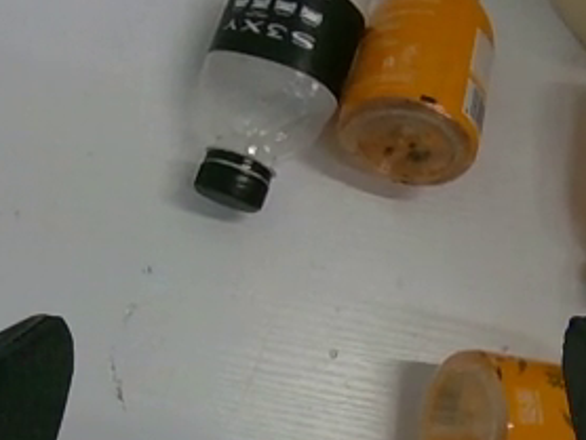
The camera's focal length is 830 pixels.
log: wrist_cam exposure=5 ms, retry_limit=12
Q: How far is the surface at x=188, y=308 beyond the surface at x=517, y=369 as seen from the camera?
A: 52 millimeters
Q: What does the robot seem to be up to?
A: It seems to be getting ready to pick up bottles or containers from a pale surface.
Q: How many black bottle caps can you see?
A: One
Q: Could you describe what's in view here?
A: A clear plastic bottle with a black cap and dark label lies on a pale, scuffed surface next to an orange container. Another orange container is at the lower right, and dark gripper fingertips show at the left and right edges. Something pale is partly visible at the upper right.
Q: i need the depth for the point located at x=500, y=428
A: 309 millimeters
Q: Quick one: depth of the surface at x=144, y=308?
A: 371 millimeters
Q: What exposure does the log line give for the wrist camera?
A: 5 ms
